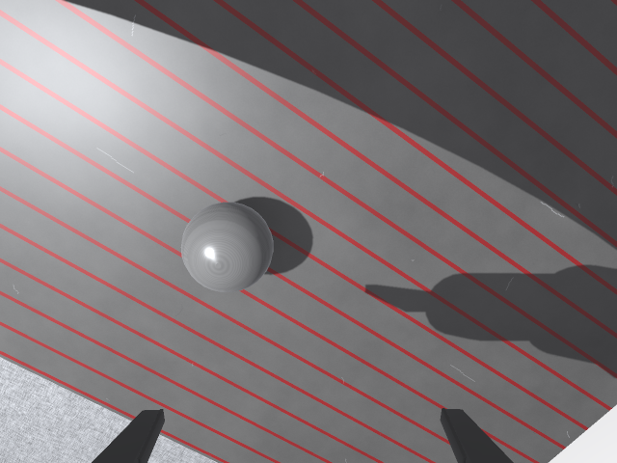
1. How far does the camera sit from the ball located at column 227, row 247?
About 0.218 metres
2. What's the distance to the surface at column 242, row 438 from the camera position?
About 0.335 metres
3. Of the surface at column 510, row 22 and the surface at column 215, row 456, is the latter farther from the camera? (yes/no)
Yes
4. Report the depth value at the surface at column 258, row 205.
About 0.267 metres
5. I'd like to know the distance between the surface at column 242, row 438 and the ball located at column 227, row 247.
About 0.206 metres
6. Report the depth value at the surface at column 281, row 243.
About 0.276 metres
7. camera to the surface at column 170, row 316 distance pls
About 0.296 metres
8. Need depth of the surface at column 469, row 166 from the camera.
About 0.257 metres
